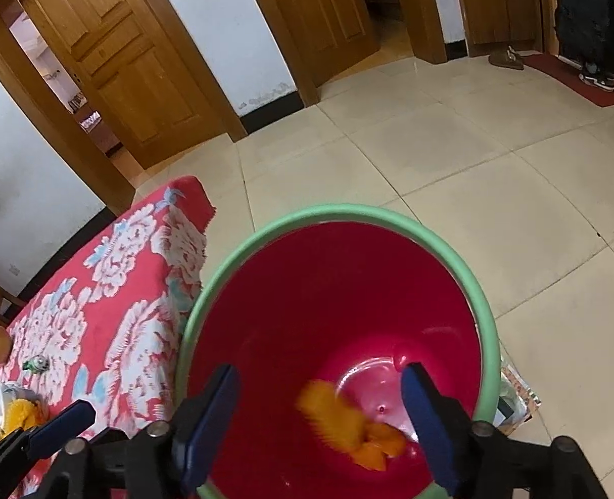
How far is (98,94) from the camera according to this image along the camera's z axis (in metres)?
1.528

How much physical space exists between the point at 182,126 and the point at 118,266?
1.785 m

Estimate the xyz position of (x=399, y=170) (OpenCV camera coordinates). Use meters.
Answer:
(0.329, -0.290, 1.058)

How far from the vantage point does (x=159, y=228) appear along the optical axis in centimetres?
31.1

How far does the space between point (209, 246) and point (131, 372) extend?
1009mm

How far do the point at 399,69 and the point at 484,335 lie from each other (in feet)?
6.543

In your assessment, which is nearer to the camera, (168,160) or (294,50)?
(294,50)

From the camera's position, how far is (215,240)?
3.899 feet

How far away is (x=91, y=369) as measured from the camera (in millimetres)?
224

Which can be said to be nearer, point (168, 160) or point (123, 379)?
point (123, 379)

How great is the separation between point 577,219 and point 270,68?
1530 mm

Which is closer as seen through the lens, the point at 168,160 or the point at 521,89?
the point at 521,89

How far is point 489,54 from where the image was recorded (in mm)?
1531

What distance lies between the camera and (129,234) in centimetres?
33.7

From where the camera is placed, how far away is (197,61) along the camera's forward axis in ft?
4.287

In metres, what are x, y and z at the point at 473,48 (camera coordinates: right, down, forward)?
(1.057, -1.375, 1.517)

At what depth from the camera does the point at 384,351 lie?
0.387 m
